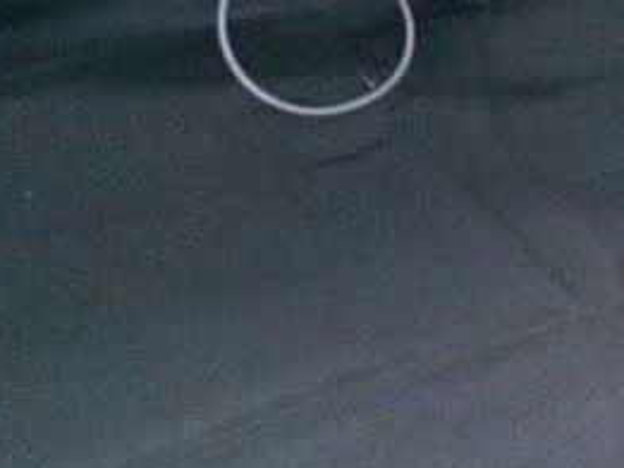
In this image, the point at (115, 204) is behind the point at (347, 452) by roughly 0.108 m.
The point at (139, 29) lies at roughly 0.513 m from the camera.
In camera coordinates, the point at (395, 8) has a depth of 0.526 m.
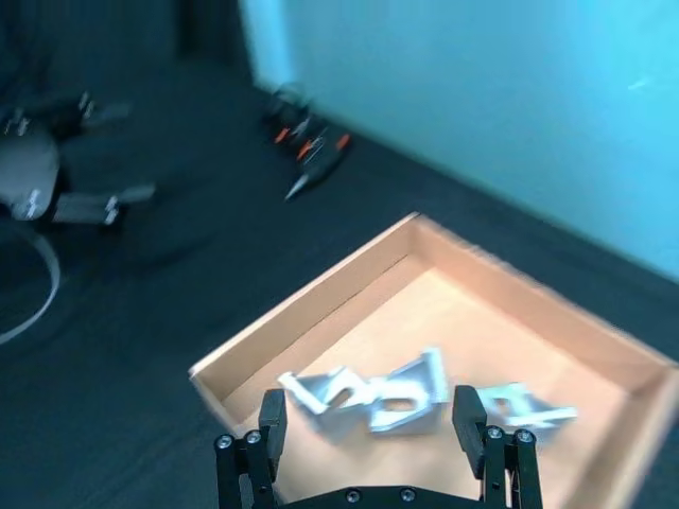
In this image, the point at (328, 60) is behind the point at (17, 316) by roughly 0.588 m.
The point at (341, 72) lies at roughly 0.896 m from the camera.
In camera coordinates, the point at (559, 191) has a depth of 0.661 m.
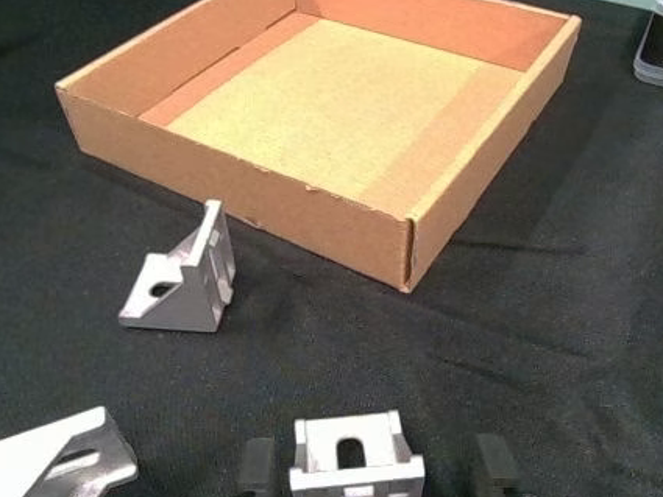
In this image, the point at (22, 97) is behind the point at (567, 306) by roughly 0.122 m.
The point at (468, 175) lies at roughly 0.259 m from the camera.
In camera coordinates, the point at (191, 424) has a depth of 0.214 m.
